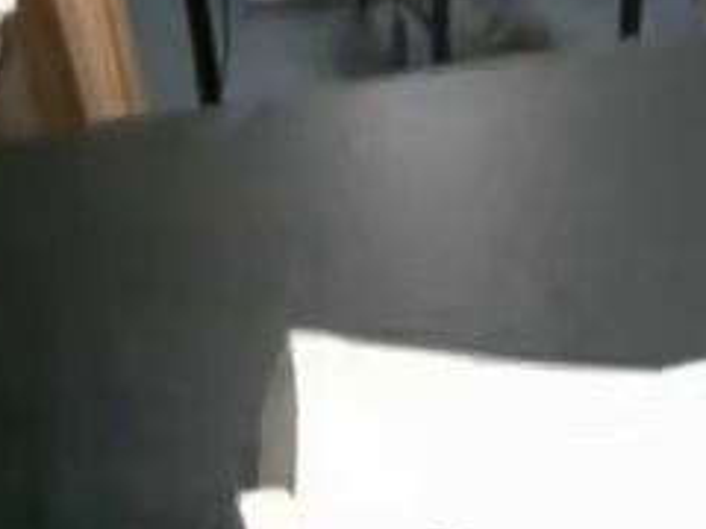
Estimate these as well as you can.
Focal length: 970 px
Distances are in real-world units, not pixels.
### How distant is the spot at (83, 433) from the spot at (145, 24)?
325.8 centimeters.

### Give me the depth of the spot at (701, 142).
53.0 centimeters.

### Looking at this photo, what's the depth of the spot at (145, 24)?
342.6 centimeters.

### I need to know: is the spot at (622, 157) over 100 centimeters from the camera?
No.

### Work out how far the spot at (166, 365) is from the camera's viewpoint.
39.5 centimeters.

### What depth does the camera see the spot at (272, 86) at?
283.2 centimeters.

